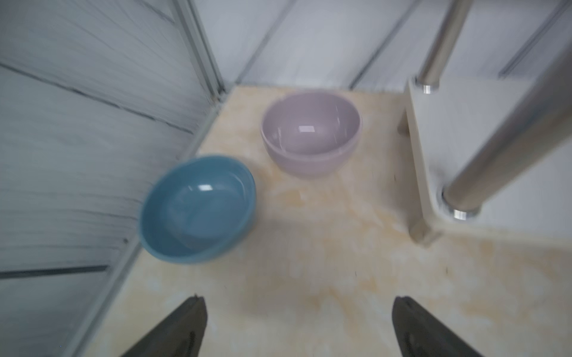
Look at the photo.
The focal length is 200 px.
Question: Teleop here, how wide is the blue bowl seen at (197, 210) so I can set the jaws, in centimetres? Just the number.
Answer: 11.6

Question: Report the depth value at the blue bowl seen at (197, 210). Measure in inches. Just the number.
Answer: 9.1

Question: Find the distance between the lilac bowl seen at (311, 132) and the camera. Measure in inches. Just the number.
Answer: 10.4

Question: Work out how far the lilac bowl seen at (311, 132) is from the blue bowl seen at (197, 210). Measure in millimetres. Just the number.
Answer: 167

